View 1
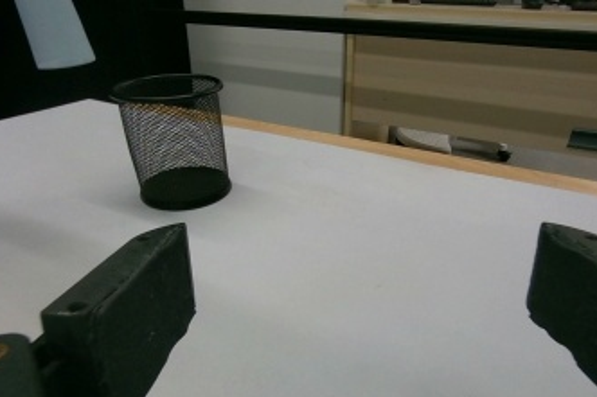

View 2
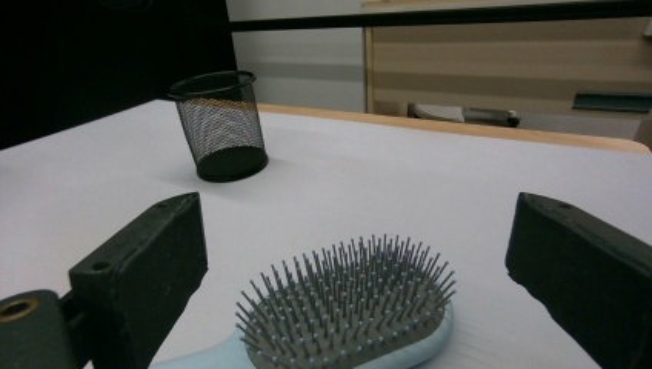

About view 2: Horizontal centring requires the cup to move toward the right.
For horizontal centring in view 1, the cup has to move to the right.
